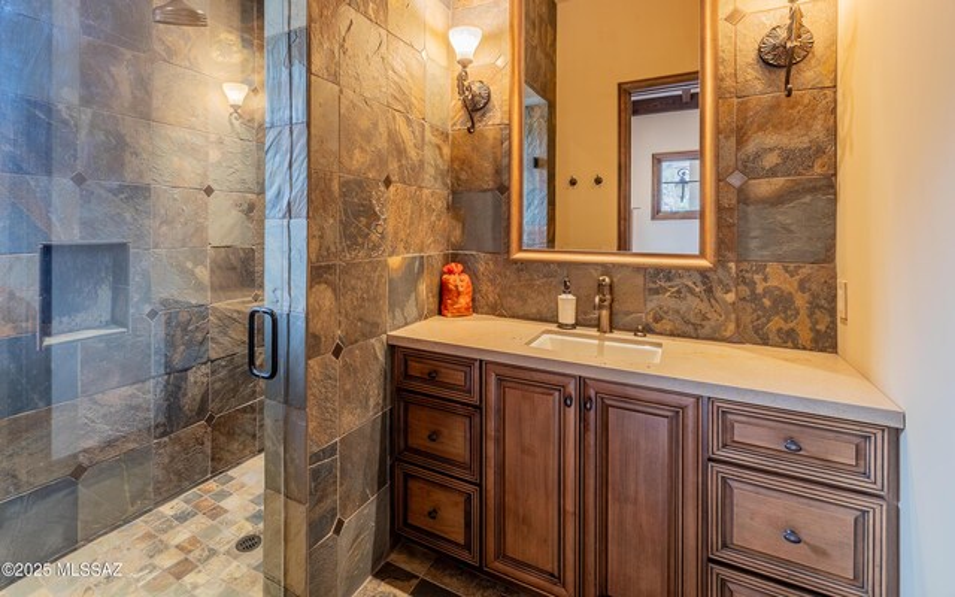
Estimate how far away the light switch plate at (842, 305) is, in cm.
152.8
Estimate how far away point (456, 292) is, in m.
2.211
